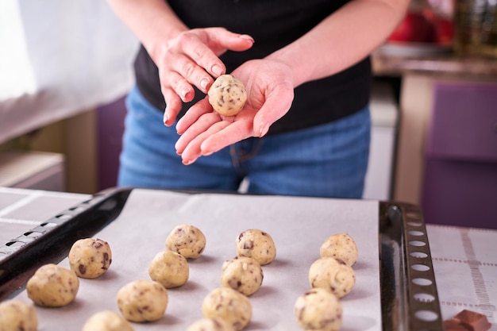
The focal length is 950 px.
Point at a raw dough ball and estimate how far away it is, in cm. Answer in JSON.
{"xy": [52, 286], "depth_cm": 83.9}
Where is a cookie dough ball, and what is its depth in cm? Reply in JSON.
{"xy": [142, 301], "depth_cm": 82.2}
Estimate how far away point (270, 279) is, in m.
0.919
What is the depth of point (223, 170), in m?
1.164
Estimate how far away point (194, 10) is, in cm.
113.7
